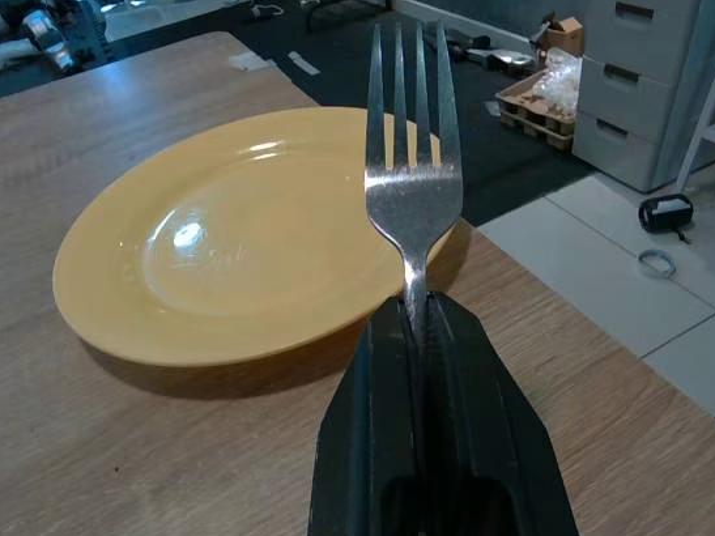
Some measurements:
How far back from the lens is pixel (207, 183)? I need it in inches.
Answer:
12.8 in
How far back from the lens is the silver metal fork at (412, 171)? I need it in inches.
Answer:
5.3 in
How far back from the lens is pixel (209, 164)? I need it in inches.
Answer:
13.2 in
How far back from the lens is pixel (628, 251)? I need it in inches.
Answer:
48.6 in
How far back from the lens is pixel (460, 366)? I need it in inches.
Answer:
3.2 in
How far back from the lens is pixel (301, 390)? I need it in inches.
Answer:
8.0 in
